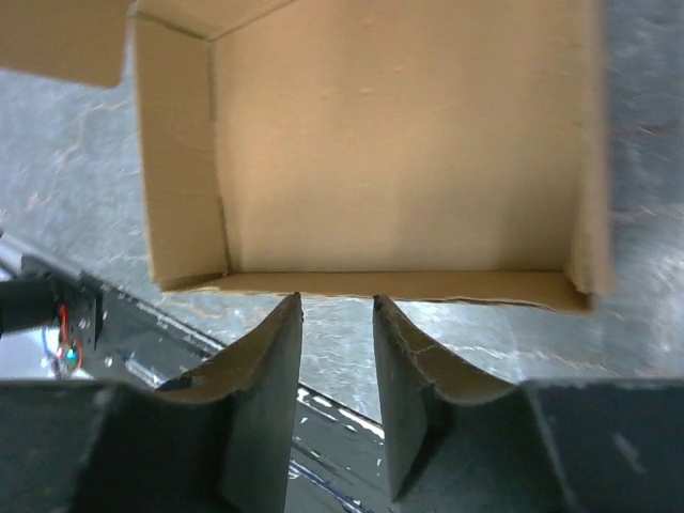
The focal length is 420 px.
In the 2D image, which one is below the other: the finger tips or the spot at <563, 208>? The finger tips appear below the spot at <563, 208> in the 2D image.
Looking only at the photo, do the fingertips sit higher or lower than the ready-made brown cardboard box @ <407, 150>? The fingertips are lower in the photo.
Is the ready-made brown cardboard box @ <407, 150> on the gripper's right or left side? Right, no doubt.
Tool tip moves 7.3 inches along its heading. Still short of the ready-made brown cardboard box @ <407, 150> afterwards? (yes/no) No.
